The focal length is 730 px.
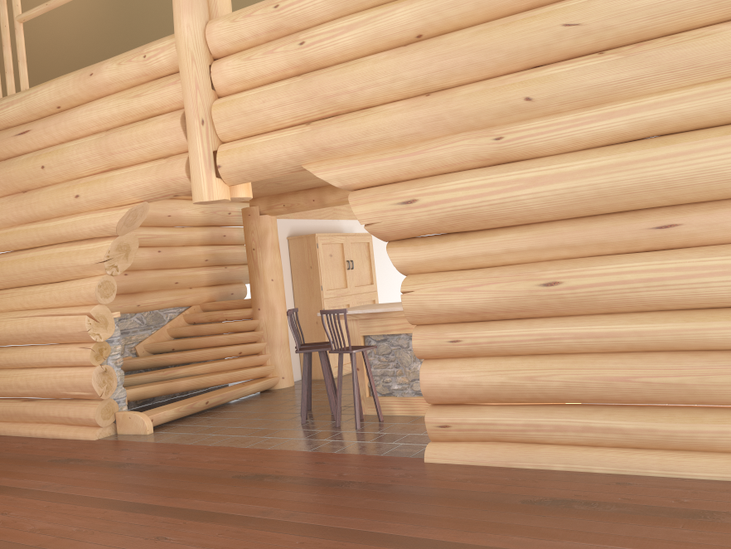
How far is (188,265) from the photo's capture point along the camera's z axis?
12087 mm

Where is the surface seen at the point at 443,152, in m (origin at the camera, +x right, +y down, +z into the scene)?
(0.67, -1.04, 6.28)

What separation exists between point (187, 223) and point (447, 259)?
6.79 meters

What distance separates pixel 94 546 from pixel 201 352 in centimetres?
618

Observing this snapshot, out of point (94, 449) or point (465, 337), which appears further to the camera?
point (94, 449)

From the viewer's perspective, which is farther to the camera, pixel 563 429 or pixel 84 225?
pixel 84 225

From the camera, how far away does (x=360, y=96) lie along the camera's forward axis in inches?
264

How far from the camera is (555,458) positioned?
19.1 ft

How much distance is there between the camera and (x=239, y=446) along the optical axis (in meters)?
7.70

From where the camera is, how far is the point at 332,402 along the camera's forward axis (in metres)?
8.60

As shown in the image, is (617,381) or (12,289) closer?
(617,381)

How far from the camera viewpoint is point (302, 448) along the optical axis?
24.1 ft

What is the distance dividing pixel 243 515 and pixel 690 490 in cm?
313

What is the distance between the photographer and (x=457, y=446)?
6319 millimetres

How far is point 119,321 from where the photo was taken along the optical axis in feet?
35.5

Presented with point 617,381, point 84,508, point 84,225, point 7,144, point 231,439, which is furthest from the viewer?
point 7,144

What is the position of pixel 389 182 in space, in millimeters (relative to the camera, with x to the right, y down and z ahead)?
(221, -840, 6686)

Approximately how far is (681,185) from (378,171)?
254 cm

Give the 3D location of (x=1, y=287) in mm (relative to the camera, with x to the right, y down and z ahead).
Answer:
(-5003, 177, 9944)

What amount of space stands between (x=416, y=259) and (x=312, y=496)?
2202 millimetres

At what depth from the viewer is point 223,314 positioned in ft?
38.7

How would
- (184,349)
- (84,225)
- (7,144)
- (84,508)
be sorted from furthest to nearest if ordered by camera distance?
(184,349) > (7,144) > (84,225) > (84,508)

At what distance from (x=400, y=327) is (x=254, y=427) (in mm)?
2095
